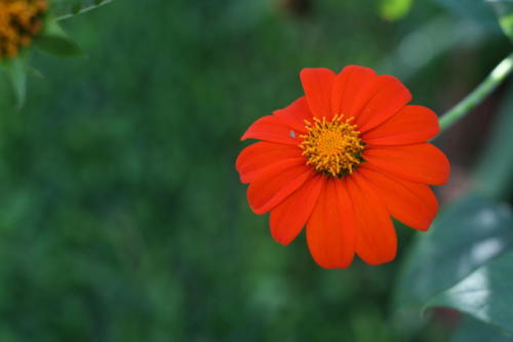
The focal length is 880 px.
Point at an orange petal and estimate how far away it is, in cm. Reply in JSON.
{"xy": [331, 227], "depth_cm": 28.8}
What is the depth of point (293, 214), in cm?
29.3
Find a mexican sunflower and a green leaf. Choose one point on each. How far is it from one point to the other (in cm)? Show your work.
Mexican sunflower: pixel (345, 166), depth ≈ 30.7 cm
Green leaf: pixel (56, 41), depth ≈ 27.9 cm
Gap in the image plane ≈ 10.2 cm
Depth gap = 30.7 − 27.9 = 2.8 cm
Total distance = √(gap in the image plane² + depth gap²) = √(10.2² + 2.8²) = 10.6 cm
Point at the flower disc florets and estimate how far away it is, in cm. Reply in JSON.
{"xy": [332, 146], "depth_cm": 31.1}
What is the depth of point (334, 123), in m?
0.312
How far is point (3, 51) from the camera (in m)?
0.284
